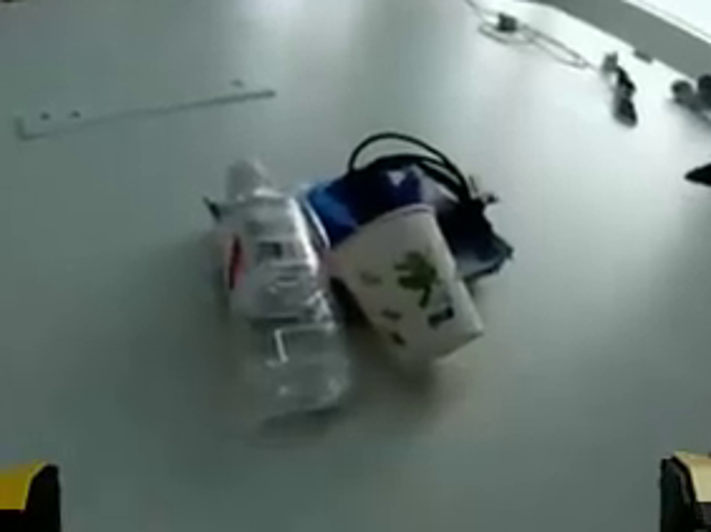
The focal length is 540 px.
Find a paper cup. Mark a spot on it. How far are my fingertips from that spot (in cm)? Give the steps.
Where the fingertips would meet: at (334, 449), depth ≈ 12.4 cm
Paper cup: at (399, 271), depth ≈ 29.1 cm
Forward = object depth - fingertip depth = 29.1 - 12.4 = 16.7 cm
Right of the fingertips ≈ 3.2 cm
Down from the fingertips ≈ -3.5 cm
Straight-line distance = √(forward² + right² + down²) = √(16.7² + 3.2² + (-3.5)²) = 17.4 cm
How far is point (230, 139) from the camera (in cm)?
49.9
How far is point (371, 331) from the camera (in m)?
0.339
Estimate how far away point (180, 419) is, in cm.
26.1
